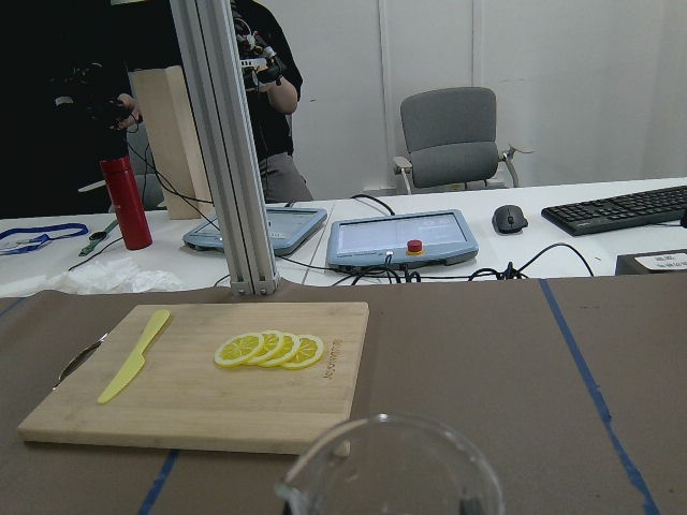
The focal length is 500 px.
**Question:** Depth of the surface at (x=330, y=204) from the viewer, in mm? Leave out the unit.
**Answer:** 1347

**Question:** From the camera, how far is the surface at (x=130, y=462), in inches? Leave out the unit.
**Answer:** 18.0

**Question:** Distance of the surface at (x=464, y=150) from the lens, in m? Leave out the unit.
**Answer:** 2.268

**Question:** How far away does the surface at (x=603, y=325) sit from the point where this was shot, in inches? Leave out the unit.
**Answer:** 22.6

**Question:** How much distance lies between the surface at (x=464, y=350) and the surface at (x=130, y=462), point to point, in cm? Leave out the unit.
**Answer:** 35.8

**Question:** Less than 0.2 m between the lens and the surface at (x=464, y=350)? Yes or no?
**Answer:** No.

